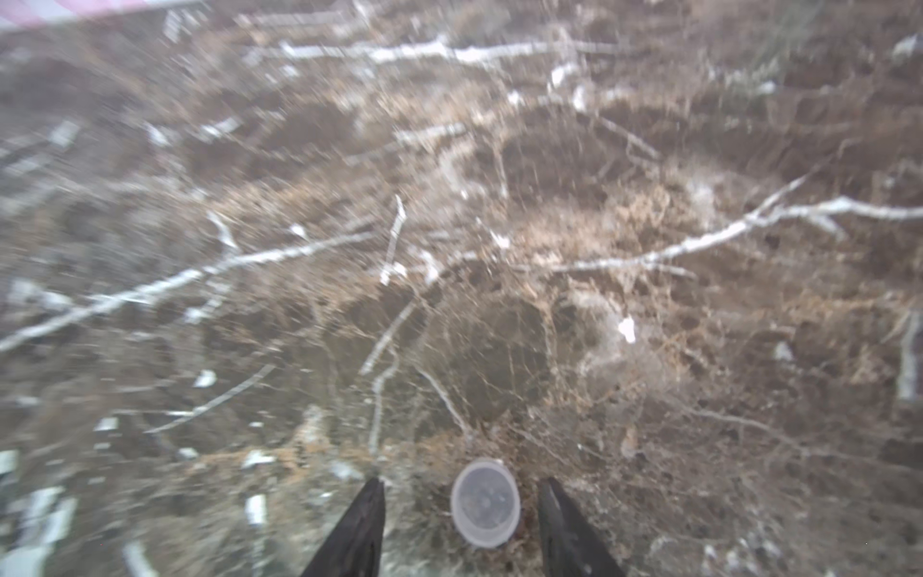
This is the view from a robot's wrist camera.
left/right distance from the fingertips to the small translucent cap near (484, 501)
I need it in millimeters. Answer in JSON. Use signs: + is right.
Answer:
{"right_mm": 12}
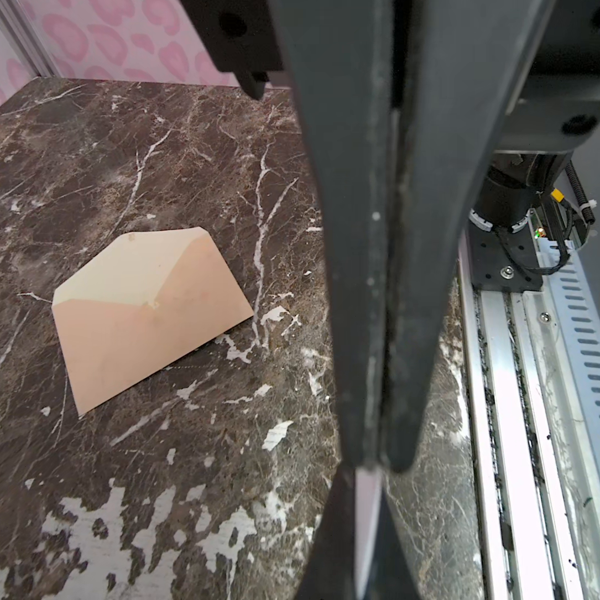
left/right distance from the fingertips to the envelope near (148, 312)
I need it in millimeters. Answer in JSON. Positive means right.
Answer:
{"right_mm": -189}
